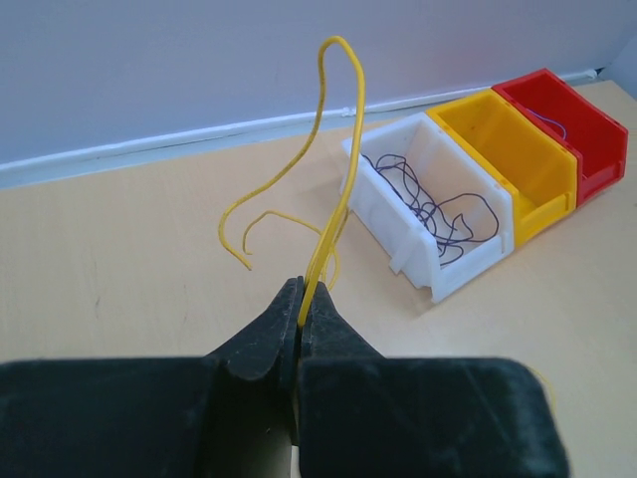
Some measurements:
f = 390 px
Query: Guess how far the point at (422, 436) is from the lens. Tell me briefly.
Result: In camera coordinates, the point at (422, 436) has a depth of 29mm.
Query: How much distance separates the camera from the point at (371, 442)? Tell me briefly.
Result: The camera is separated from the point at (371, 442) by 29mm.
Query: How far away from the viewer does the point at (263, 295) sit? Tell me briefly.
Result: The point at (263, 295) has a depth from the camera of 380mm.
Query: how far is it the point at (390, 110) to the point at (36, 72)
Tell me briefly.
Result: A straight line from the point at (390, 110) to the point at (36, 72) would be 432mm long.
